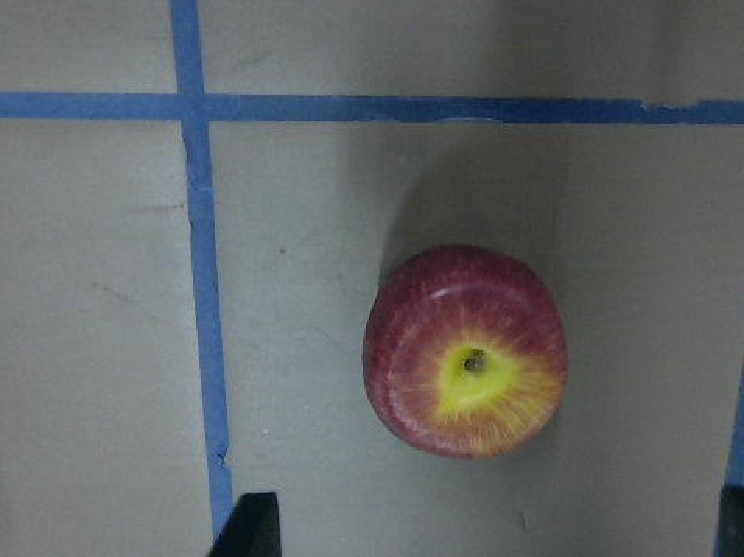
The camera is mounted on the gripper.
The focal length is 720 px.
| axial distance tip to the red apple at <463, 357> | 3.6 in |
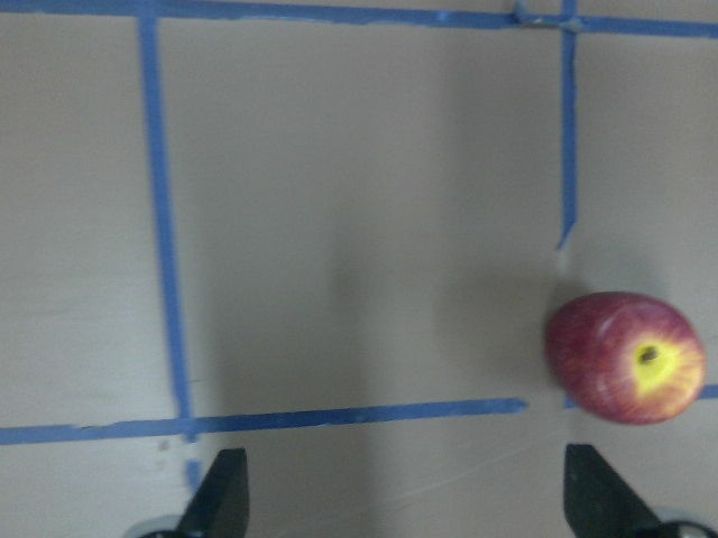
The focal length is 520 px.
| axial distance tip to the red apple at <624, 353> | 5.3 in |
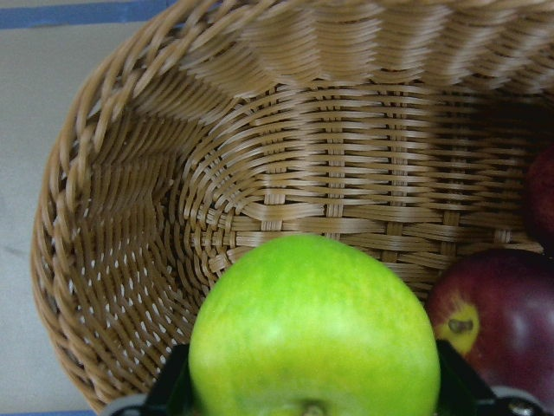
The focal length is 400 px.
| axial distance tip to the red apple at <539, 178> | 1.4 in |
